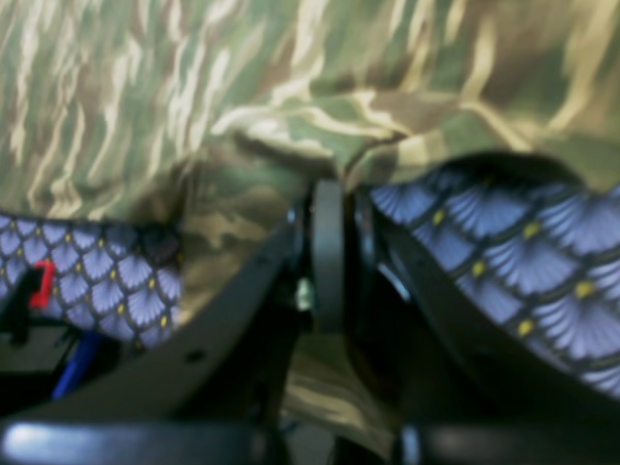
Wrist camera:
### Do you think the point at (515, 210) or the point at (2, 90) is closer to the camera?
The point at (515, 210) is nearer.

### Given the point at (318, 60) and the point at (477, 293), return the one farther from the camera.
The point at (318, 60) sits farther back.

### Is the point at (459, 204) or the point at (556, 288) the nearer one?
Closer: the point at (556, 288)

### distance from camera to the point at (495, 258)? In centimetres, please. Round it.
Maybe 15 centimetres.

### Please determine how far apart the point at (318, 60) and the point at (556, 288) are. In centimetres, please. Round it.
The distance is about 16 centimetres.

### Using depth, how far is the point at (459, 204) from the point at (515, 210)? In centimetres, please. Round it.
I'd say 2 centimetres.

